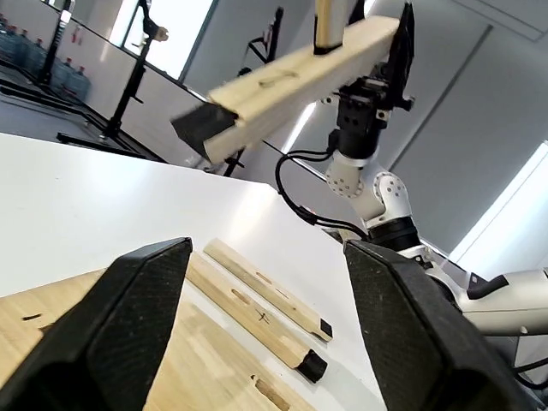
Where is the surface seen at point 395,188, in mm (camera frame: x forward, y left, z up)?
(356, -166, 49)

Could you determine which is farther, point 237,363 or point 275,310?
point 275,310

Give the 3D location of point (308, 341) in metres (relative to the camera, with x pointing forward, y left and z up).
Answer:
(0.378, -0.051, -0.169)

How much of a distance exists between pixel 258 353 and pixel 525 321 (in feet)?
1.03

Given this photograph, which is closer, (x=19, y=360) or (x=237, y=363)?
(x=19, y=360)

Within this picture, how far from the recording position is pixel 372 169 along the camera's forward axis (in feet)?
1.15

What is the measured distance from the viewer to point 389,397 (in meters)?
0.07

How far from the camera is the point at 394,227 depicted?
351 mm

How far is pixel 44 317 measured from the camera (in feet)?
0.60

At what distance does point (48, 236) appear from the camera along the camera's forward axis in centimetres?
28.0

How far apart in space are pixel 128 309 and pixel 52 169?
46.2 cm

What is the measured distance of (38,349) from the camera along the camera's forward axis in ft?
0.15

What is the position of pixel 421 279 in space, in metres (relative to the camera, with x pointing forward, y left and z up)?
(0.060, -0.034, -0.013)

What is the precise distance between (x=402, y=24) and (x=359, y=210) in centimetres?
21.1

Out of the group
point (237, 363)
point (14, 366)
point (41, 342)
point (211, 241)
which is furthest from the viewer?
point (211, 241)

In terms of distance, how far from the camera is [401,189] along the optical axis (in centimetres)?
36.0

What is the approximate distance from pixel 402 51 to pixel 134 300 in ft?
1.04

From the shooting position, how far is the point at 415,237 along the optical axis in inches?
13.70

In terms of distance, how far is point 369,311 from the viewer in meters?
0.08

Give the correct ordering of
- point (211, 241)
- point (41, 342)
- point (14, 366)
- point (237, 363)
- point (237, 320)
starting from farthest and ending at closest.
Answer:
1. point (211, 241)
2. point (237, 320)
3. point (237, 363)
4. point (14, 366)
5. point (41, 342)

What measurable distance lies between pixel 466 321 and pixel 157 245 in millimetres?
85

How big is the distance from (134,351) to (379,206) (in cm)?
34.8
